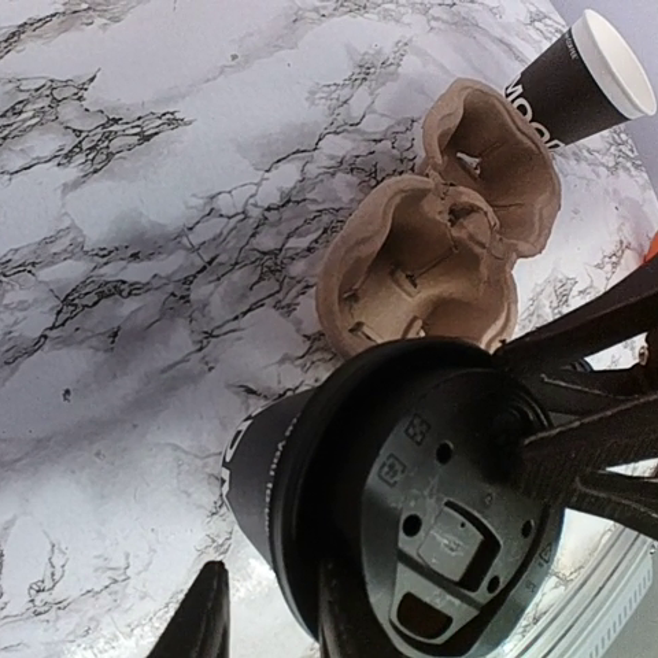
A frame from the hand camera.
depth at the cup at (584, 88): 230 millimeters
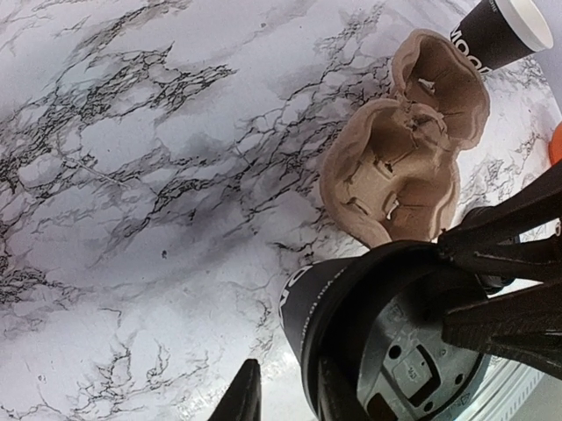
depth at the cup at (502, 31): 196 millimeters
